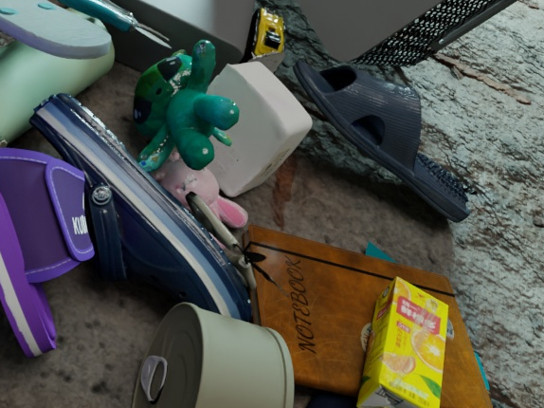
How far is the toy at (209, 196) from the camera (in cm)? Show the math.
Edge pixels: (167, 157), (244, 226)
Real size ≈ 9.7 cm
Apparent size = √((244 − 167)² + (226 − 157)²) = 103 px
Focal length ≈ 870 px
Distance = focal length × real size / apparent size = 870 × 9.7 / 103 = 81.9 cm
